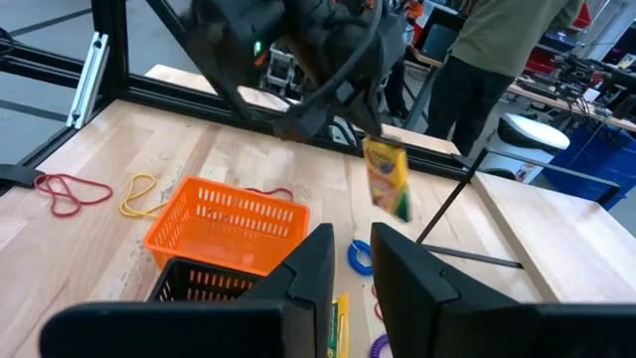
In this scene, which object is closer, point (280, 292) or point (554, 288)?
point (280, 292)

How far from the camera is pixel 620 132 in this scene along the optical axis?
2.486m

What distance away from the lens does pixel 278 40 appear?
29.5cm

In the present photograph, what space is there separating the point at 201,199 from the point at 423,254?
1.167 feet

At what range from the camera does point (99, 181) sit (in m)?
0.408

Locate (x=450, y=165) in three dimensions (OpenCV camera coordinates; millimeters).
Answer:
(291, -32, 709)

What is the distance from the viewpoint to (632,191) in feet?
8.931

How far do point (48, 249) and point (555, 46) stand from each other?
5496 mm

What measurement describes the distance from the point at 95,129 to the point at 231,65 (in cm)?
35.9

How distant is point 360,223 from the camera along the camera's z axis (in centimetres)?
49.4

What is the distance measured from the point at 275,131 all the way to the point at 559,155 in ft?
10.377

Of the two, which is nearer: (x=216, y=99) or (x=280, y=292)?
(x=280, y=292)

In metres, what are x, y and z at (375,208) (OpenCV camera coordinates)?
(0.092, 0.047, 0.534)

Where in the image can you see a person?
[507,50]

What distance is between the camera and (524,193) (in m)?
0.398

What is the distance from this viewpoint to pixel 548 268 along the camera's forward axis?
292 millimetres

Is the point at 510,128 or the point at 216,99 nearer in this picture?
the point at 216,99

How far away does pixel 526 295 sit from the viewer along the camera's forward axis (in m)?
0.474
